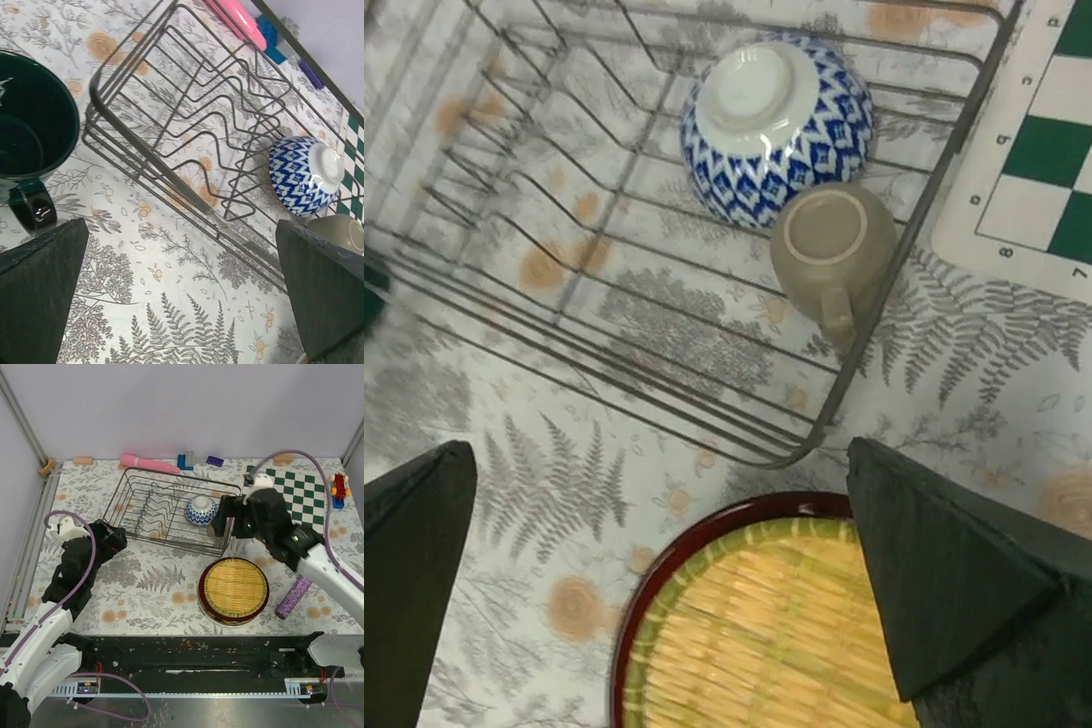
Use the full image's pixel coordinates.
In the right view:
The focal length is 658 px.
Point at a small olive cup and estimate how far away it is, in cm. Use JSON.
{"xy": [833, 243], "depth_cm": 31.4}
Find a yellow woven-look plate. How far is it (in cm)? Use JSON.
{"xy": [772, 638], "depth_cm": 30.2}
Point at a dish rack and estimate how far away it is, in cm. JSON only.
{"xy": [621, 304], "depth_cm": 44.8}
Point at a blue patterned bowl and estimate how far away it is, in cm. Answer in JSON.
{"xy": [777, 129], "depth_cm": 34.4}
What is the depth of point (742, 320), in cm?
41.0
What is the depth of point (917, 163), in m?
0.385
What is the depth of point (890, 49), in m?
0.406
